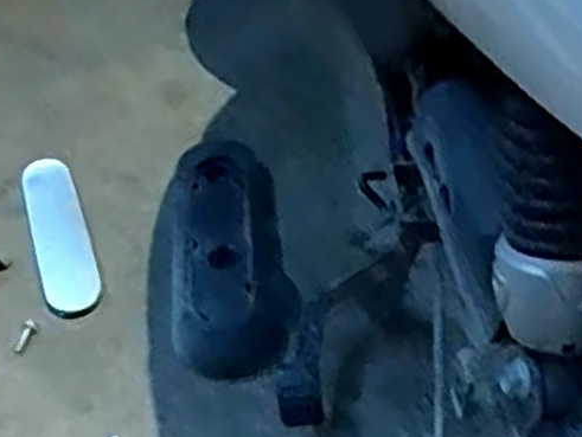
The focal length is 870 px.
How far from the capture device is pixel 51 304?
82.5 cm

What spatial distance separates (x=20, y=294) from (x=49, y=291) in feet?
0.094

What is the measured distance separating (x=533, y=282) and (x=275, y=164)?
808mm

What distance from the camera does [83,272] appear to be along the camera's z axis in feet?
2.798

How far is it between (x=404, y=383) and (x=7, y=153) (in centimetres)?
52.6

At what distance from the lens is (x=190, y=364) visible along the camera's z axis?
767 mm

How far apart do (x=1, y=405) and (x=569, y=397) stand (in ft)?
1.735

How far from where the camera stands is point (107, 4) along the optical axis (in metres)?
1.329

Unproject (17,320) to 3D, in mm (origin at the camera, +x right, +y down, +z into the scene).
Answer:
(-261, 97, 811)

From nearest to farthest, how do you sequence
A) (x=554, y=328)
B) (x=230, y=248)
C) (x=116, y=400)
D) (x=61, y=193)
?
(x=554, y=328) < (x=116, y=400) < (x=230, y=248) < (x=61, y=193)

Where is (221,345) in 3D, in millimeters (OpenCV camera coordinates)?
(-63, 114, 771)

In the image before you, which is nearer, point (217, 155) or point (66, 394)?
point (66, 394)

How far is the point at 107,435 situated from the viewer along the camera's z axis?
72.5 cm

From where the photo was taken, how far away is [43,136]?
0.999 meters

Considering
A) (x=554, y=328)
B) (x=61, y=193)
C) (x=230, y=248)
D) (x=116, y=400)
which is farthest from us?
(x=61, y=193)

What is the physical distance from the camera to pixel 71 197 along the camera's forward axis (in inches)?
36.62

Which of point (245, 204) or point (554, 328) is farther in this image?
point (245, 204)

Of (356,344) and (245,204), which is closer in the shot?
(356,344)

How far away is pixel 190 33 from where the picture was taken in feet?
3.864

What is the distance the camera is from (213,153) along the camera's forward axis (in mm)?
964

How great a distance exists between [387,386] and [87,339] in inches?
11.13

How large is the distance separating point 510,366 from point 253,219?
1.585ft

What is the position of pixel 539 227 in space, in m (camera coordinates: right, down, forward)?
(0.101, 0.004, 0.358)
